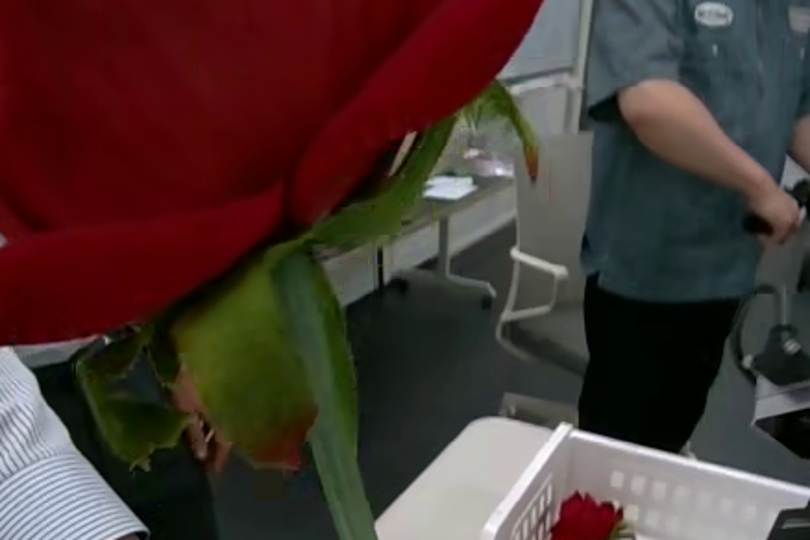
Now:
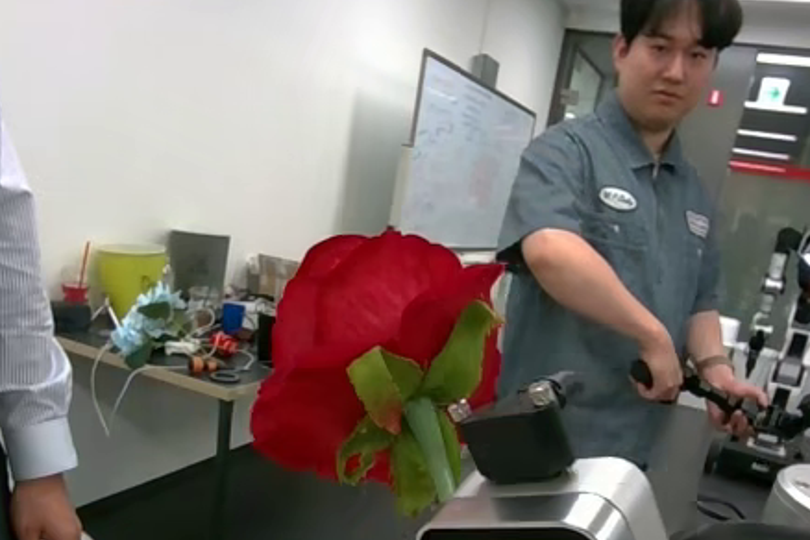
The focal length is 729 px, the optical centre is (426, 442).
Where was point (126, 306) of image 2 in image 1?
hidden
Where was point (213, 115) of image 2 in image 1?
out of view
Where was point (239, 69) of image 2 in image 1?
out of view
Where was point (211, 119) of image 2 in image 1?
out of view
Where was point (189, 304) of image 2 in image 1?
hidden
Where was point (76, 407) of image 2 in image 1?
hidden
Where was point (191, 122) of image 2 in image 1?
out of view
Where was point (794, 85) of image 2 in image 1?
out of view
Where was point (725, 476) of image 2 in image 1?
out of view
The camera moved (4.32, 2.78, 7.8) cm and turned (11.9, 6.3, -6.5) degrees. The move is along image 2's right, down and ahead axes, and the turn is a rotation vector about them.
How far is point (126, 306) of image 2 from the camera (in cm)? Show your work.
In image 1: hidden, so can't triangulate
Estimated depth ~ 227.1 cm
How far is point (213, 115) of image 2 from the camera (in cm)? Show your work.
In image 1: out of view, so can't triangulate
Estimated depth ~ 260.8 cm
